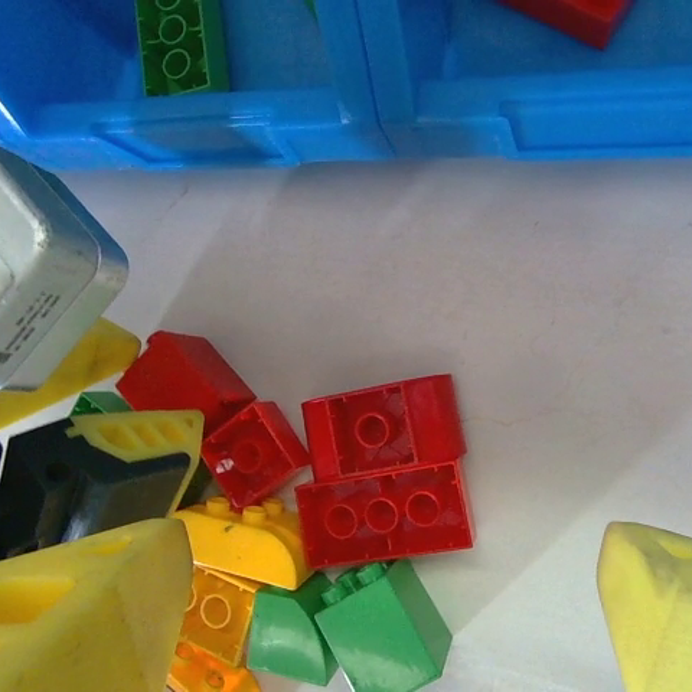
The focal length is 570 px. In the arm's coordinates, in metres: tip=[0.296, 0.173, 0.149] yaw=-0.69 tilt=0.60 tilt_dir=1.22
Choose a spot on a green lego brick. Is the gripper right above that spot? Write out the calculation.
Green lego brick: at (382, 626)
Spot straight below the gripper: (464, 468)
Offset right in the picture: about -0.027 m
Offset up in the picture: about -0.055 m
Picture right, in the arm's axes = (cos(yaw), sin(yaw)) = (cos(-0.69), sin(-0.69)) = (0.771, -0.637)
Picture up, in the arm's axes = (-sin(yaw), cos(yaw)) = (0.637, 0.771)
Move = offset right * picture right + offset up * picture up = -0.027 * (0.771, -0.637) + (-0.055) * (0.637, 0.771) = (-0.056, -0.025) m
Goal = tip + move = (0.296, 0.173) + (-0.056, -0.025) = (0.240, 0.148) m
Length of the move = sqrt((-0.056)^2 + (-0.025)^2) = 0.061 m
Lined up (within 0.02 m)? 0.061 >= 0.02, so no
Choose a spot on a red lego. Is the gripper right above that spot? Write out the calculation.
Red lego: at (401, 424)
Spot straight below the gripper: (464, 468)
Offset right in the picture: about -0.023 m
Offset up in the picture: about 0.016 m
Picture right, in the arm's axes = (cos(yaw), sin(yaw)) = (cos(-0.69), sin(-0.69)) = (0.771, -0.637)
Picture up, in the arm's axes = (-sin(yaw), cos(yaw)) = (0.637, 0.771)
Move = offset right * picture right + offset up * picture up = -0.023 * (0.771, -0.637) + 0.016 * (0.637, 0.771) = (-0.008, 0.027) m
Goal = tip + move = (0.296, 0.173) + (-0.008, 0.027) = (0.288, 0.200) m
Length of the move = sqrt((-0.008)^2 + 0.027^2) = 0.028 m
Lined up (within 0.02 m)? 0.028 >= 0.02, so no
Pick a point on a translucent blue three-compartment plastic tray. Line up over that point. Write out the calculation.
Translucent blue three-compartment plastic tray: at (376, 80)
Spot straight below the gripper: (464, 468)
Offset right in the picture: about -0.021 m
Offset up in the picture: about 0.123 m
Picture right, in the arm's axes = (cos(yaw), sin(yaw)) = (cos(-0.69), sin(-0.69)) = (0.771, -0.637)
Picture up, in the arm's axes = (-sin(yaw), cos(yaw)) = (0.637, 0.771)
Move = offset right * picture right + offset up * picture up = -0.021 * (0.771, -0.637) + 0.123 * (0.637, 0.771) = (0.062, 0.108) m
Goal = tip + move = (0.296, 0.173) + (0.062, 0.108) = (0.358, 0.281) m
Length of the move = sqrt(0.062^2 + 0.108^2) = 0.125 m
Lined up before the move (within 0.02 m)? 0.125 >= 0.02, so no
